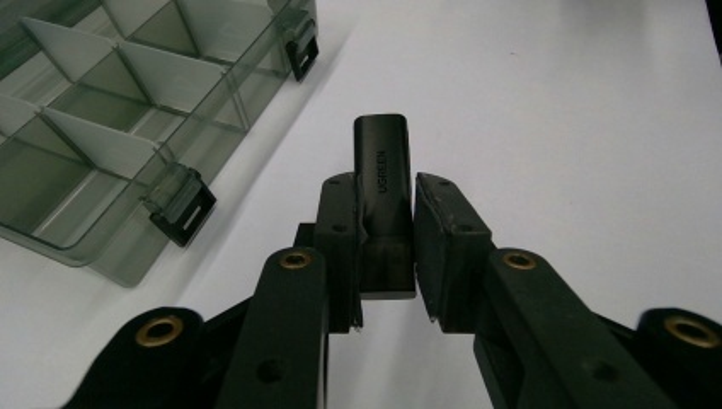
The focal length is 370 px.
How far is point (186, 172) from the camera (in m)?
0.152
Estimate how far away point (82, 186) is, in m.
0.184
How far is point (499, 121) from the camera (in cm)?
20.6
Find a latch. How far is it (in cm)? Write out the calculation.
Location: (179, 200)
Opposite edges: (159, 227), (199, 179)
Size in the image = √((199 − 159)² + (227 − 179)²) = 62 px
Real size ≈ 2.5 cm
Distance = focal length × real size ÷ size in the image = 370 × 2.5 ÷ 62 = 14.9 cm
